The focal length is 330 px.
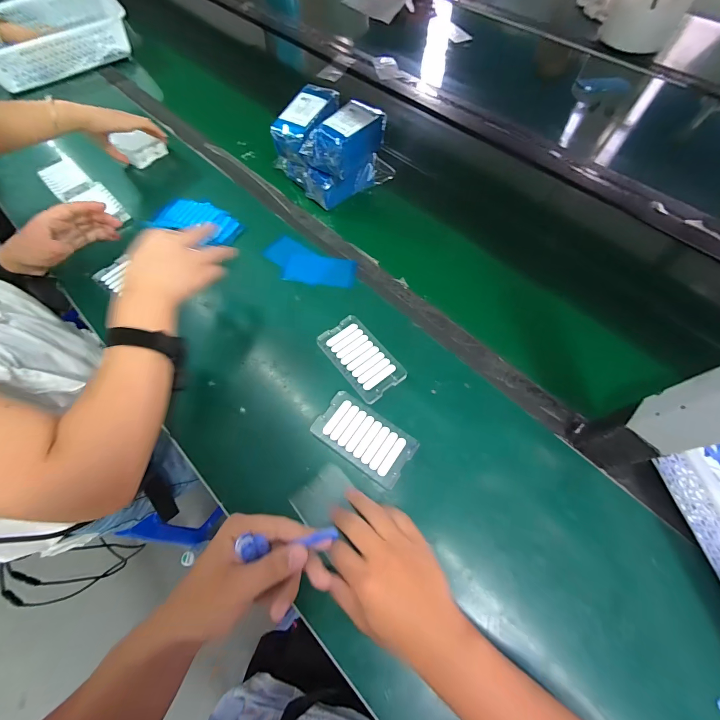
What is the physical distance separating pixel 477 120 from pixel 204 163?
1.947ft

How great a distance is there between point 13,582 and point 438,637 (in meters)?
0.707

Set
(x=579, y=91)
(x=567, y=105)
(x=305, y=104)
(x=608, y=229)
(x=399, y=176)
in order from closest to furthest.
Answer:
(x=305, y=104) < (x=399, y=176) < (x=608, y=229) < (x=579, y=91) < (x=567, y=105)

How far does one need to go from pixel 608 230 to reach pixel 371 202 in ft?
1.774

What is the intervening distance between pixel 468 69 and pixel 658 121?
859mm

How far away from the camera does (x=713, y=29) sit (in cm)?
101.7

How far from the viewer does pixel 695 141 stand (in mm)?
1135

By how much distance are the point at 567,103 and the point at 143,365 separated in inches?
80.84

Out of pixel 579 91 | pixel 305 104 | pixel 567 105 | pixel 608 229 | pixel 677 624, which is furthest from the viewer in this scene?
pixel 567 105

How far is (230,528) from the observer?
0.283m

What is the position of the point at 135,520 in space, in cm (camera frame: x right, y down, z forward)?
(-41.1, 29.3, 59.7)

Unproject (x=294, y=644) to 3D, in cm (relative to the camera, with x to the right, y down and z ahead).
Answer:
(-8.3, 36.2, 41.6)

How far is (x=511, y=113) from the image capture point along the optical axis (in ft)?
5.329

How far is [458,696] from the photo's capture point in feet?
0.846

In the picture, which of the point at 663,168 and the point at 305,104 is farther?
the point at 663,168

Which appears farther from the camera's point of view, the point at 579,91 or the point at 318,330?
the point at 579,91

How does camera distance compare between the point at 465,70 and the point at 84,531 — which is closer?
the point at 84,531

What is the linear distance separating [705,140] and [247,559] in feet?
5.681

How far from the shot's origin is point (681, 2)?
0.744m

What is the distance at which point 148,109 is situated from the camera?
731mm

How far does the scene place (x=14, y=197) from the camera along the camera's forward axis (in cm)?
65.5

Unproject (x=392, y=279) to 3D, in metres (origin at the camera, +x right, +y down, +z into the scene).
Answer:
(0.052, -0.128, 0.524)

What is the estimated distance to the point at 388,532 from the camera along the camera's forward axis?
315mm
